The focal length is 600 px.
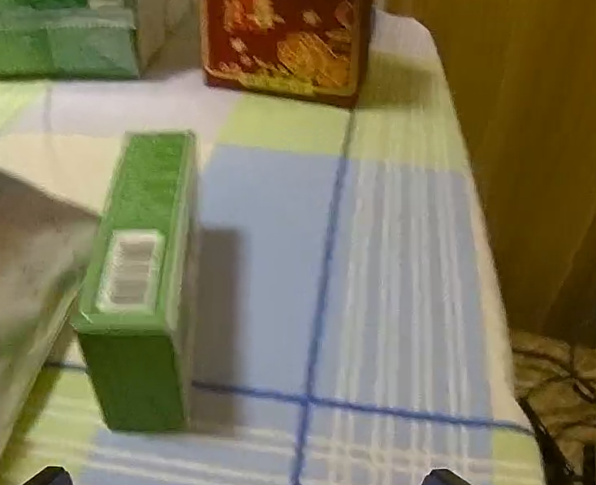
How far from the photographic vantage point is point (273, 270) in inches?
10.91

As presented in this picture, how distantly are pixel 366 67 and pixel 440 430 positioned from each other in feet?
0.929

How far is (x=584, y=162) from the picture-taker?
2.145ft

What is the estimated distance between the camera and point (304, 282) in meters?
0.272

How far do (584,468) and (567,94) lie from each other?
15.30 inches

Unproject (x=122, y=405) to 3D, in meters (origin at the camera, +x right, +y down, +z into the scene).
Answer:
(-0.059, 0.054, 0.194)

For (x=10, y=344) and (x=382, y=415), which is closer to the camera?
(x=10, y=344)

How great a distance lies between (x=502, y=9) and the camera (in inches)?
21.89

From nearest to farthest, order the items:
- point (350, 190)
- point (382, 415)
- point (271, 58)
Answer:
1. point (382, 415)
2. point (350, 190)
3. point (271, 58)

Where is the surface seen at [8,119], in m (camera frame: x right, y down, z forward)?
(-0.194, -0.090, 0.377)

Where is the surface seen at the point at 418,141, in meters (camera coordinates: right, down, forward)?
(0.076, -0.064, 0.377)

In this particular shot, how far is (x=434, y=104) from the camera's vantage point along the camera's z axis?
423 mm

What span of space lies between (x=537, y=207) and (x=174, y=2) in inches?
18.79

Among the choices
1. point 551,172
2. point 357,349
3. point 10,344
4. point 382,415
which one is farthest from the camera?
point 551,172

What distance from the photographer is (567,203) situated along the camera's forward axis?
691mm

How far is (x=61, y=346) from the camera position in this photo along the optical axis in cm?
23.3

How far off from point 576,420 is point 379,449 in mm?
479

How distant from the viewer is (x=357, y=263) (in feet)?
0.934

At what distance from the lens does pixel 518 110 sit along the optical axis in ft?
2.048

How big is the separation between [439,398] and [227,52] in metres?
0.268

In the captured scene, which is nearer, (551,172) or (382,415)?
(382,415)

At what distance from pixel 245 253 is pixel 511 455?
14.8 cm

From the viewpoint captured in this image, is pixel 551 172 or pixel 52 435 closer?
pixel 52 435
